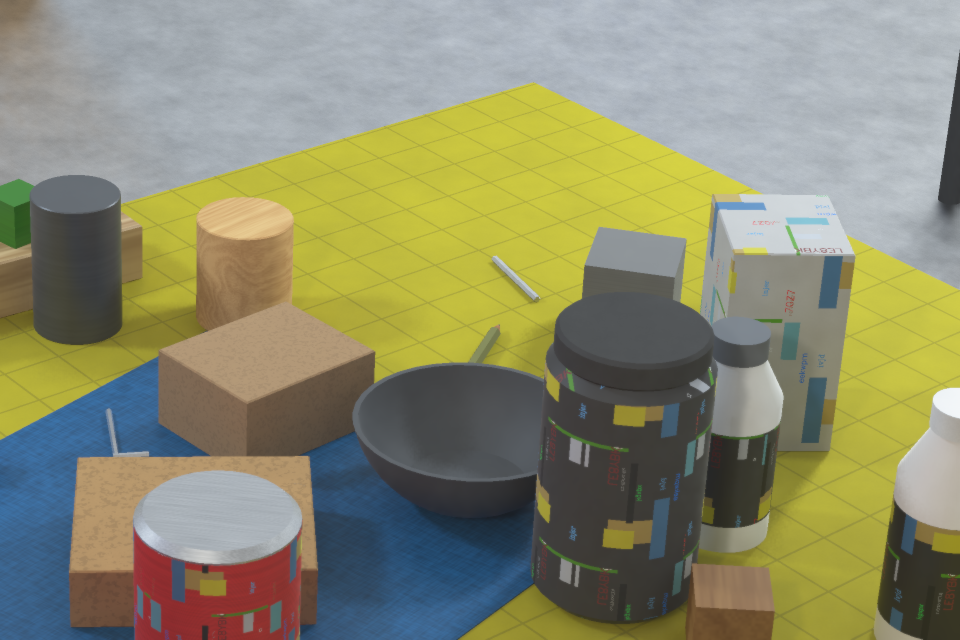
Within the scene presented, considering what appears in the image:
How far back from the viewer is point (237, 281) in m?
1.503

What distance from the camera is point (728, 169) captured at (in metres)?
3.234

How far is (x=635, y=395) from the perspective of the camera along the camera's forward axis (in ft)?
4.010

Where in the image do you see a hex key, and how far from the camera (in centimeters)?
(114, 439), 140.9 centimeters

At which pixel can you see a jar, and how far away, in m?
[623,456], 1.234 m

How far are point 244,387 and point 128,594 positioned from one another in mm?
164

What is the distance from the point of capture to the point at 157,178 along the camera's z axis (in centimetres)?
312.6

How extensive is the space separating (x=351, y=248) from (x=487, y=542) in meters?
0.341

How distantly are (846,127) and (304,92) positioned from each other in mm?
697

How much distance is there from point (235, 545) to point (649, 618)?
0.808 feet

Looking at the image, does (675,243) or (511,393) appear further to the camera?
(675,243)

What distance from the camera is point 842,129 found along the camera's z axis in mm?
3361

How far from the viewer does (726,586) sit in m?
1.254

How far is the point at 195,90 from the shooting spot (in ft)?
11.036

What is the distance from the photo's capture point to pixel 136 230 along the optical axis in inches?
61.63

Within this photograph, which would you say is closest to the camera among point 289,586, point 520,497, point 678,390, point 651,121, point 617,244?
point 289,586

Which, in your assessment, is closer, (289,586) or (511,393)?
(289,586)

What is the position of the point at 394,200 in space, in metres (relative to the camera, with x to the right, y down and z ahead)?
(-0.055, -0.077, 1.699)

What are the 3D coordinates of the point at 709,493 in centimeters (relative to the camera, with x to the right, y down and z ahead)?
(11.7, 8.8, 133.4)
